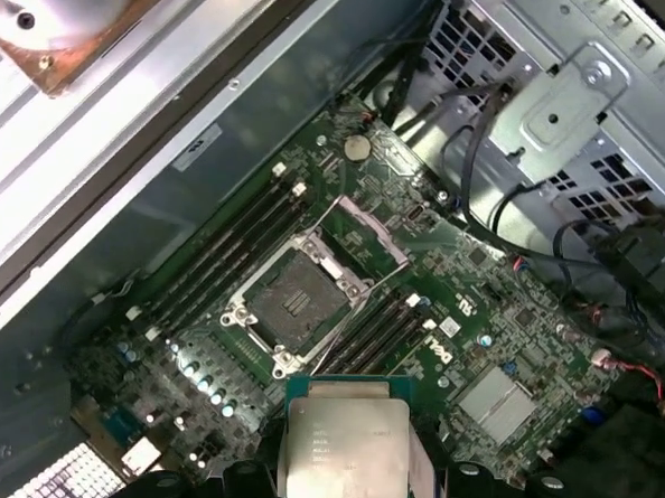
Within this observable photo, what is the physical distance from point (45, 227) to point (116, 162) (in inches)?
1.58

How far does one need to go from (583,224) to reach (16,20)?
18.10 inches

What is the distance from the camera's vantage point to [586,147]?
0.287 meters

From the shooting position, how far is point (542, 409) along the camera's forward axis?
0.335m

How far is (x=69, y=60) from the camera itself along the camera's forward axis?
1.142ft

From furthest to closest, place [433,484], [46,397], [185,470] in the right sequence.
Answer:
[185,470]
[46,397]
[433,484]

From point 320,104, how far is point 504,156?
139mm

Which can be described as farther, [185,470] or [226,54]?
[185,470]

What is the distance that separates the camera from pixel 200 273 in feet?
1.082

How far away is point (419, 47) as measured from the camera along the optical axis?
0.347 metres

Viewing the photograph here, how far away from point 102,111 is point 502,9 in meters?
0.302

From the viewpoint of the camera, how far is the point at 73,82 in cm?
35.6

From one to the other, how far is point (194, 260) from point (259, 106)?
0.145 meters

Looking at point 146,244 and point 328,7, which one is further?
point 146,244

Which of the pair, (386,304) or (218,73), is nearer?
(218,73)

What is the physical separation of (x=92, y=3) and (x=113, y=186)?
0.232 m

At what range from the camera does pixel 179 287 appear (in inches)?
12.94

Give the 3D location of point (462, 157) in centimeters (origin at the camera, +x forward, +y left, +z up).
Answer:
(35.7, -10.4, 7.3)

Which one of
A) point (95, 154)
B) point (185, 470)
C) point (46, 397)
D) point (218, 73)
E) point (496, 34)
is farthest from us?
point (95, 154)

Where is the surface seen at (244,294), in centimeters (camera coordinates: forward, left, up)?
(32.9, 6.6, -3.4)

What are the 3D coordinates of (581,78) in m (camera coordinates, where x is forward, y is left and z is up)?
(0.264, -0.146, 0.100)

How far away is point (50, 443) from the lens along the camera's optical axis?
0.826ft

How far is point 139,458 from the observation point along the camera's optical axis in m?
0.293
